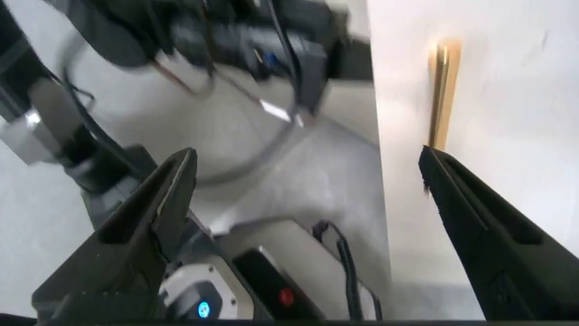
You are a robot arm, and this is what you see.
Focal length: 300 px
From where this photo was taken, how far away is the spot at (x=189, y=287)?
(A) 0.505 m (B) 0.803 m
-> A
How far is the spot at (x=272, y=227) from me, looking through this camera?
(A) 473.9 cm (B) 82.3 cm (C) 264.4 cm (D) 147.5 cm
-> B
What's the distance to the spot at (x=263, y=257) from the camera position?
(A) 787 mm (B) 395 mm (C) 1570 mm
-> A
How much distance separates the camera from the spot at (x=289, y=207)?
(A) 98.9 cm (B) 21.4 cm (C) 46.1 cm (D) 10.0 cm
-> A
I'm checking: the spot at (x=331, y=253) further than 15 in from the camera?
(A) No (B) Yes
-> B
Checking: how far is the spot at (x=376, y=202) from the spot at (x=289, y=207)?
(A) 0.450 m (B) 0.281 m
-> B
